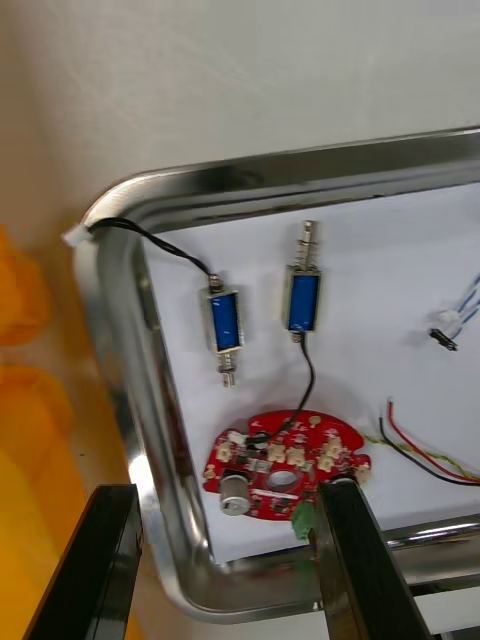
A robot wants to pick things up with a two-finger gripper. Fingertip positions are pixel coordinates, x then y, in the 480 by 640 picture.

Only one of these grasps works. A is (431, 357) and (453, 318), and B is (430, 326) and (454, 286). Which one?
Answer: A

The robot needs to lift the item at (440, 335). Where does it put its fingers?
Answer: [[420, 357], [460, 319]]

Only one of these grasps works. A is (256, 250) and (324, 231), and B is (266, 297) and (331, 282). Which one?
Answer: B

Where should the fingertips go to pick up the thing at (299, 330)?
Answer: [[261, 288], [336, 289]]

